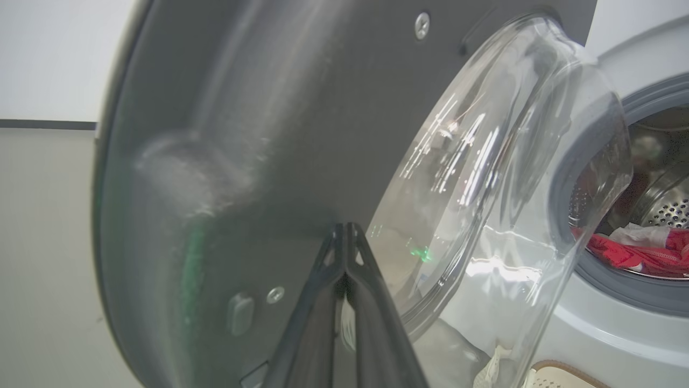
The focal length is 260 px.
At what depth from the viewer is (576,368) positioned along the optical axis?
1.579ft

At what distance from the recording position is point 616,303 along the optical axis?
0.416 meters

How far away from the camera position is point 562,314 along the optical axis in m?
0.469

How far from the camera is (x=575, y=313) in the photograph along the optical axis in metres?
0.464

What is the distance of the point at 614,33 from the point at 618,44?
0.050 ft

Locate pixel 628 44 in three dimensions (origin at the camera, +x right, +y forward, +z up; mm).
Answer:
(354, 302, 202)

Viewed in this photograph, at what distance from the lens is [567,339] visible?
0.469 meters

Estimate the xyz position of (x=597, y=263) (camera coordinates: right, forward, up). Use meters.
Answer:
(0.452, 0.453, -0.103)

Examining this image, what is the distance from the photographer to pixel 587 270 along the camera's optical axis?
17.16 inches

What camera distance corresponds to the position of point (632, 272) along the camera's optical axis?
17.11 inches

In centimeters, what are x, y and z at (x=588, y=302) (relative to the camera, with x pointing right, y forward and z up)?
(42.8, 44.4, -16.9)

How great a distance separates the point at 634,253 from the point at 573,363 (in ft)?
0.769

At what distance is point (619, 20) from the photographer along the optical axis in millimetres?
294

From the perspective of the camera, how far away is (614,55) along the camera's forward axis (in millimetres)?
318

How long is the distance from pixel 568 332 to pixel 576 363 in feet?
0.240
